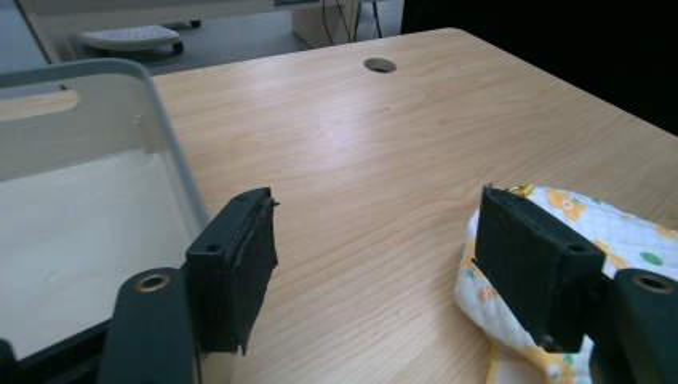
Input: From where this photo was taken, how far away is the bin at (87,199)?
Output: 28.4 centimetres
Input: Guess how far the cloth at (630,240) is from the lens.
Output: 23.4 centimetres
Input: What's the distance from my viewpoint to the spot at (162,208)?
Output: 28.2 centimetres
Input: Is the spot at (390,16) set back farther from the camera than the spot at (226,127)? (yes/no)
Output: Yes
Input: How far is the spot at (128,208) from where the picture was taken?
Output: 28.0 centimetres
Input: Which lies at a shorter distance from the camera: the spot at (453,128) or the spot at (488,183)?
Output: The spot at (488,183)
Input: So how far away from us is the spot at (582,157) in this picture?
Output: 38.7 centimetres
Input: Say how far the cloth at (630,240) is from the bin at (87,199).
Output: 41.1 centimetres
